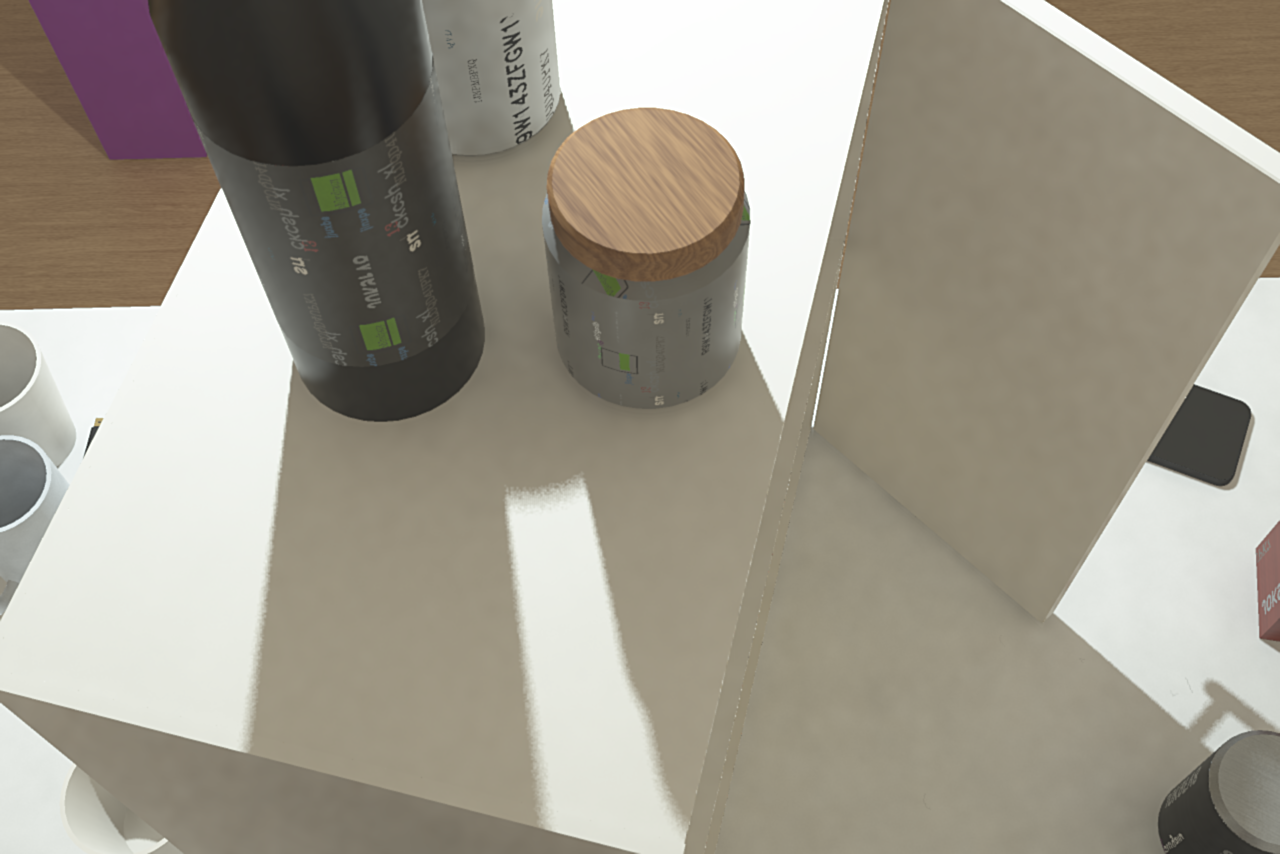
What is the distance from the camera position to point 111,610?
51.2 cm

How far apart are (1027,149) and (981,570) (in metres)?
0.403

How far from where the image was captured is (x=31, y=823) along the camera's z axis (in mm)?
951

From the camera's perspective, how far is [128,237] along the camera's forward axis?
7.634 feet

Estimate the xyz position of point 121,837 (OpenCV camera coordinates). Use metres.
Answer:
(-0.341, 0.270, 0.937)

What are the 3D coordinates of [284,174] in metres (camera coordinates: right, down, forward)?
(-0.105, -0.075, 0.423)

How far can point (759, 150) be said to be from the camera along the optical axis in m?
0.615

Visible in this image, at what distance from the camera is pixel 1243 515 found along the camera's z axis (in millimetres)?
1052

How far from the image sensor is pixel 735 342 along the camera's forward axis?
54.3 cm

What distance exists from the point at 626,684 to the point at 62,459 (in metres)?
0.736

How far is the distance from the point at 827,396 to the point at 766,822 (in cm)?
30.4

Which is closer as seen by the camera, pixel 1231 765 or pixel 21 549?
pixel 1231 765

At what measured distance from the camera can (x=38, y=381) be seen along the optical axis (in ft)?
3.303

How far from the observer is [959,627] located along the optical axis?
1.011m

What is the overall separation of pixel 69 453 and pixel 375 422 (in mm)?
637

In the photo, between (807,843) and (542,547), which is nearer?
(542,547)

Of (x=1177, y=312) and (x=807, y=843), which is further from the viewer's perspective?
(x=807, y=843)
